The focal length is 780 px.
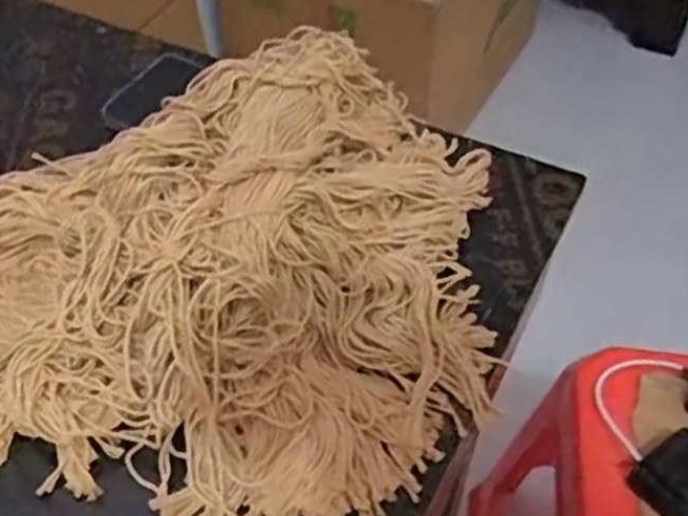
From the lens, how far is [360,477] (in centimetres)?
36.1

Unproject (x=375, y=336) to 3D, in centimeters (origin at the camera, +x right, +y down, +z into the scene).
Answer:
(1.6, 4.0, 39.7)

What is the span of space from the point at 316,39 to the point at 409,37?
1096mm

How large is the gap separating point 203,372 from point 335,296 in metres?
0.081

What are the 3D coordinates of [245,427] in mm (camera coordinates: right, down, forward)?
(-47, 80, 364)

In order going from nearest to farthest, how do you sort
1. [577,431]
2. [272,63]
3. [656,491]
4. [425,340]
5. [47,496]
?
[47,496]
[425,340]
[272,63]
[656,491]
[577,431]

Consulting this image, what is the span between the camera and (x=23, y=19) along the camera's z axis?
2.038 ft

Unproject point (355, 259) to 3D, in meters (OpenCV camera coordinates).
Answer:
(0.006, 0.001, 0.415)

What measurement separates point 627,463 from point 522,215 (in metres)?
0.372

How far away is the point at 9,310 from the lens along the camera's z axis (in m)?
0.413

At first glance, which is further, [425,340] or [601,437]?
[601,437]

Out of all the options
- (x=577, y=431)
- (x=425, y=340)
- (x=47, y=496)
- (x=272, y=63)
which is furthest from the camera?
(x=577, y=431)

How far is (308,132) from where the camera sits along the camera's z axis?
0.437 meters

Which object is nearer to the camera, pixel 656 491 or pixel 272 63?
pixel 272 63

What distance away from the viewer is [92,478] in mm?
364

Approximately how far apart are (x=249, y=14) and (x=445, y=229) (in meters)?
1.276

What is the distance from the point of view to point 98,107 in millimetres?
551

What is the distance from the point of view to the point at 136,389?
0.366 meters

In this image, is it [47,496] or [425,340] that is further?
[425,340]

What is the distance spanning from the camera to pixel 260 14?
157.9 cm

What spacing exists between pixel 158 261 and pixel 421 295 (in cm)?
13.8

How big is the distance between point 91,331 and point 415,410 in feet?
0.532

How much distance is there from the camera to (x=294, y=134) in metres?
0.433
